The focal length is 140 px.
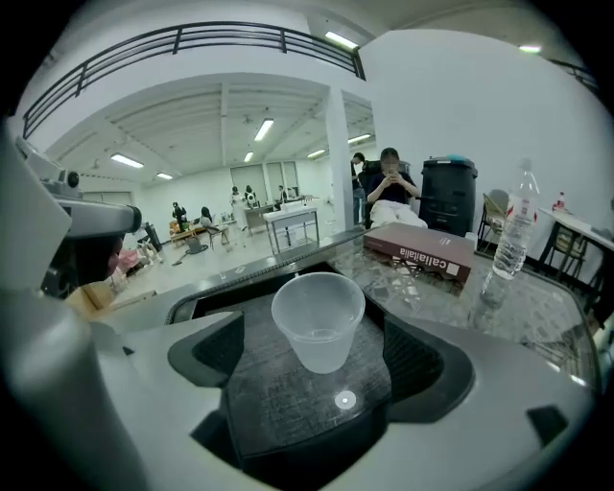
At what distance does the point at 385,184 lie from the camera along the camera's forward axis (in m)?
1.171

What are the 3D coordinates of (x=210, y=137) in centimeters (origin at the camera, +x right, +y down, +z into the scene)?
(-239.2, -260.1, 266.2)

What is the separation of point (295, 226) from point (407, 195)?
4.857 feet

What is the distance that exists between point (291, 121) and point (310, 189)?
2633mm

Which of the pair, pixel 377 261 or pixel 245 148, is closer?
pixel 377 261

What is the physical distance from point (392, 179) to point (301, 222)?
4.102ft

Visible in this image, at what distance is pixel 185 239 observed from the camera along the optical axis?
422.4 centimetres

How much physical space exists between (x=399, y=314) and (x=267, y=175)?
5.680 m

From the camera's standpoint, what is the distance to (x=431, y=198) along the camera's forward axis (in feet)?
3.313

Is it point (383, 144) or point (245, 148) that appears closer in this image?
point (383, 144)

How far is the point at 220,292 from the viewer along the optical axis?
0.205 metres

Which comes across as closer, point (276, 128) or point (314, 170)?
point (276, 128)

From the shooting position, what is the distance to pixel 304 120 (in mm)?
2811

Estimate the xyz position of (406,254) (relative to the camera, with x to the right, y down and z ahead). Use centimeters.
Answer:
(20.2, 2.1, 27.0)

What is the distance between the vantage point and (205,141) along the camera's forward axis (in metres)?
2.760

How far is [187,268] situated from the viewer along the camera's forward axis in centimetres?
243.4

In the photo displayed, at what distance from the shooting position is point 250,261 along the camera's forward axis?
243.6 centimetres

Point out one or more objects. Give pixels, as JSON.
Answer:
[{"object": "clear plastic cup", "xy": [318, 330]}, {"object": "dark tray", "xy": [279, 389]}]
